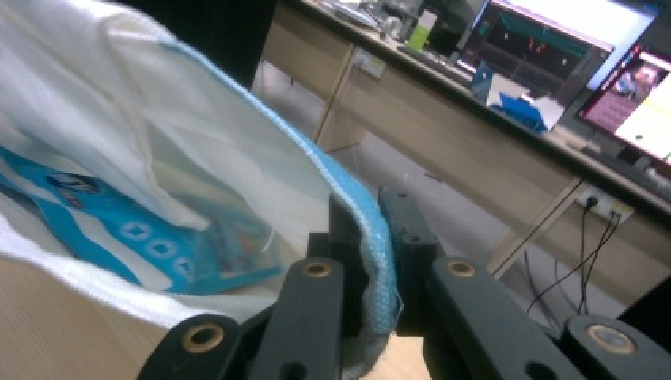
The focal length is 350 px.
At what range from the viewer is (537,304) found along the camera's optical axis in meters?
1.820

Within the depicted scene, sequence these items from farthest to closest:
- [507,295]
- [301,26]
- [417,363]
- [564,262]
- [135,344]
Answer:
[301,26] > [564,262] > [417,363] > [135,344] > [507,295]

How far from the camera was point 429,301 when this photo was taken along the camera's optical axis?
7.4 centimetres

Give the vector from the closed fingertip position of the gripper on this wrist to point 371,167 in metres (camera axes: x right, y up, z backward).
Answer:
(0.242, 0.163, -2.284)

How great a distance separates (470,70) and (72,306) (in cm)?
204.0

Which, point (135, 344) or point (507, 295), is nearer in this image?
point (507, 295)

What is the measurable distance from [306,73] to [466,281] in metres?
2.134

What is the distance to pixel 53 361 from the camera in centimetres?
27.5

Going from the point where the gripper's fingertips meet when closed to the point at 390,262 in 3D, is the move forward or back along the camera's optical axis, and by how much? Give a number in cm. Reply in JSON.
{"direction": "back", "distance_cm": 3.4}

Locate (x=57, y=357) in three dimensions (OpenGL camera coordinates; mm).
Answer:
(-226, -136, -278)

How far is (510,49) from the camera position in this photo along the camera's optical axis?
5.982 feet

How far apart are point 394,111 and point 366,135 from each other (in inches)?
37.74

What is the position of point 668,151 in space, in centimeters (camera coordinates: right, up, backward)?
(151.4, 17.4, -155.3)

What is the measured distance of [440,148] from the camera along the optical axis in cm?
172.8

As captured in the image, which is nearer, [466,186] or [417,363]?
[417,363]

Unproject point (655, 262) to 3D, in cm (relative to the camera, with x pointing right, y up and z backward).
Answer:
(127.4, -28.8, -135.7)

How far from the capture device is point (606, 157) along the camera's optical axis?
1.570m

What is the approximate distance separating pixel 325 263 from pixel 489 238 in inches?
95.86

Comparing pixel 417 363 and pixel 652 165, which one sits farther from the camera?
pixel 652 165

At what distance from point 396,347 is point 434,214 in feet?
6.214

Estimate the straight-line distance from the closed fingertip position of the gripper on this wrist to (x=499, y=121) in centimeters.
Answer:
155.0

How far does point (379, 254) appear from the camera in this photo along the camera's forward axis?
0.078m

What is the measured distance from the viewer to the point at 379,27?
196.2cm

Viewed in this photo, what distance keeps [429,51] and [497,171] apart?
859mm

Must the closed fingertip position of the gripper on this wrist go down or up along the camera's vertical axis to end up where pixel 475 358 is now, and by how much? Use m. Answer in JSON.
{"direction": "down", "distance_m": 0.019}

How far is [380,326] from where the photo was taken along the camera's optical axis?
0.075m

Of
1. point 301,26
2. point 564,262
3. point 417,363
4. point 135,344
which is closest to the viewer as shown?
point 135,344
